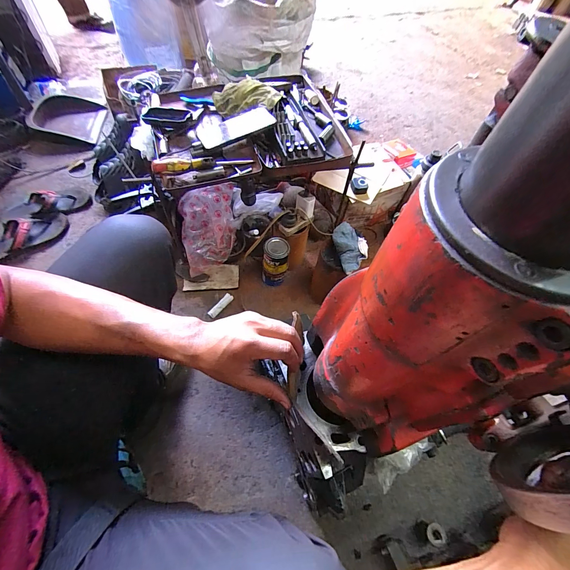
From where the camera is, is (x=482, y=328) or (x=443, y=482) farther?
(x=443, y=482)

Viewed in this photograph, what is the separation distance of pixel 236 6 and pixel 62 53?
1.541 metres

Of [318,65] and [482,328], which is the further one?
[318,65]

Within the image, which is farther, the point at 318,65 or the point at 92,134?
the point at 318,65

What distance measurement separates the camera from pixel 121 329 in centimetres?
33.9

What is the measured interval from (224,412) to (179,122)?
27.25 inches

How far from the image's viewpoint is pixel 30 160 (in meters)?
1.113

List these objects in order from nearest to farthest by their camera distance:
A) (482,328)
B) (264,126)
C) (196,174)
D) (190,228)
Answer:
1. (482,328)
2. (196,174)
3. (264,126)
4. (190,228)

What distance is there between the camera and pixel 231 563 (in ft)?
0.881

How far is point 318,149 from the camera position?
617 millimetres

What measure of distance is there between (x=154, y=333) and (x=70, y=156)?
46.72 inches

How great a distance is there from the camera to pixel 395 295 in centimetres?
15.9

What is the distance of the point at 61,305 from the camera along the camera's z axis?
330 mm

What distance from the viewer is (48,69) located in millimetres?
1422

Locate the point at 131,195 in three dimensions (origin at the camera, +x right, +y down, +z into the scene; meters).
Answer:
(-0.430, -0.253, 0.824)

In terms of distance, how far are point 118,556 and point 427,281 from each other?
403 millimetres

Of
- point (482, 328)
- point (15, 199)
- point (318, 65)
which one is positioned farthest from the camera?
point (318, 65)

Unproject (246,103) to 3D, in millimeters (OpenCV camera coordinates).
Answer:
(-90, -427, 690)

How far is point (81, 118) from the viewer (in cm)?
126.3

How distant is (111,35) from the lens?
1573mm

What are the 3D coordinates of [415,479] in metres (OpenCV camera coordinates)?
(0.295, 0.438, 0.661)

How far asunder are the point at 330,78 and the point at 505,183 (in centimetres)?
190.9

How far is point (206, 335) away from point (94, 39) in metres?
2.251
